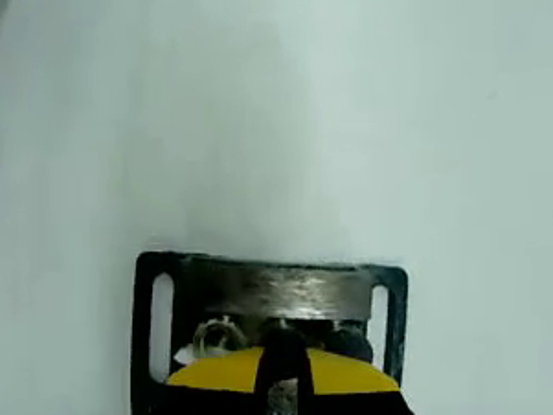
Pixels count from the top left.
What's the z-distance of pixel (x=533, y=151) from the camera in centimeters?
20.8
Quick one: depth of the vial located at (x=210, y=340) in centimeters?
13.9
Depth reading at pixel (x=232, y=377) in centimeters?
9.0
What distance is pixel (x=0, y=48) from the camera at in centimeters?
20.3
Tell me how far into the scene pixel (x=364, y=157) sits, measured from the camera. [centimeters]
20.2
How far does pixel (x=116, y=278) lie from the point of view of this shot in centimeters?
18.7
How far into the scene is pixel (x=550, y=162), counting from the camera in centimeters?
20.7
